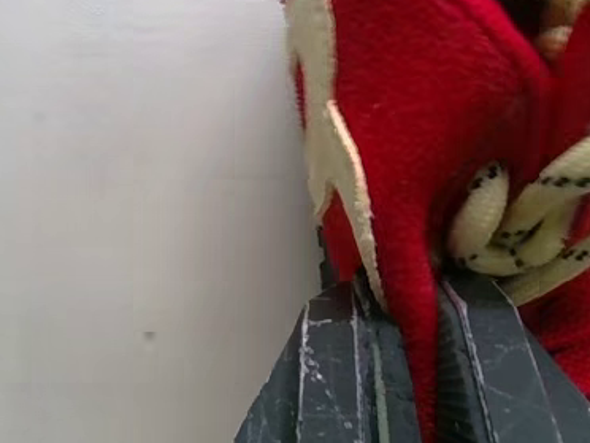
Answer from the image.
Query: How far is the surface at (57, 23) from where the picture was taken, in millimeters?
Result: roughly 139 mm
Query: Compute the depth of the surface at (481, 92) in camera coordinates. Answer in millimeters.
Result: roughly 70 mm
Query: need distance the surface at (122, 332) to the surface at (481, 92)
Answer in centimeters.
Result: roughly 8.3 cm
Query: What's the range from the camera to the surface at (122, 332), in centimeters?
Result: roughly 12.2 cm
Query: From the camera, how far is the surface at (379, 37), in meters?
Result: roughly 0.076 m
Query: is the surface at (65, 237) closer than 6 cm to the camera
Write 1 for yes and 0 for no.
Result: 0
